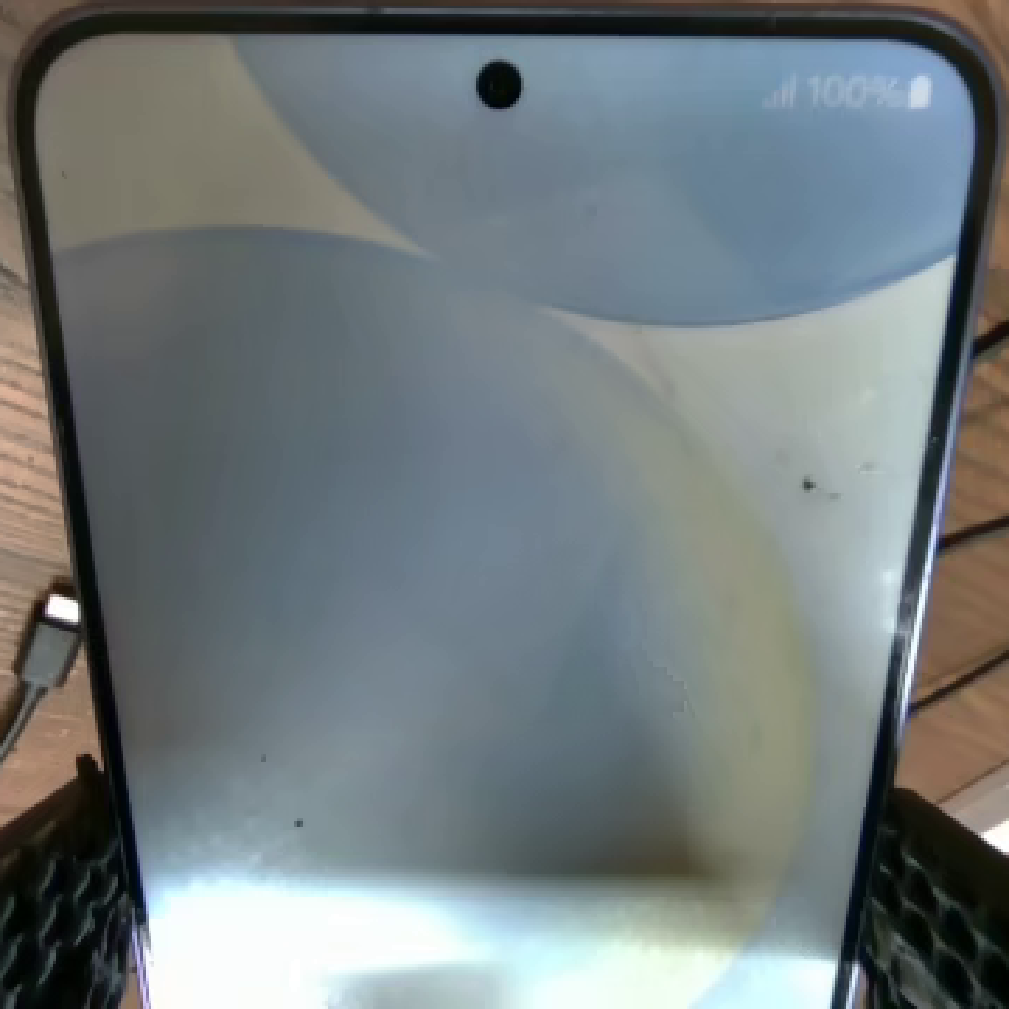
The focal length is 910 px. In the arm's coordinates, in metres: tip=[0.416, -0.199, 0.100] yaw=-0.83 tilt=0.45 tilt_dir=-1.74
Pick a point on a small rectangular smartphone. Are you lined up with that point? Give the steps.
Small rectangular smartphone: pixel (503, 276)
Spot straight below the gripper: (500, 828)
Gap right in the image ~ 0.005 m
Gap up in the image ~ 0.053 m
Image right, in the arm's axes = (cos(yaw), sin(yaw)) = (cos(-0.83), sin(-0.83)) = (0.675, -0.738)
Image up, in the arm's axes = (-sin(yaw), cos(yaw)) = (0.738, 0.675)
Move = gap right * image right + gap up * image up = 0.005 * (0.675, -0.738) + 0.053 * (0.738, 0.675) = (0.042, 0.032) m
New position = tip + move = (0.416, -0.199) + (0.042, 0.032) = (0.458, -0.167) m
Length of the move = sqrt(0.042**2 + 0.032**2) = 0.053 m
Lined up (within 0.02 m)? 0.053 >= 0.02, so no
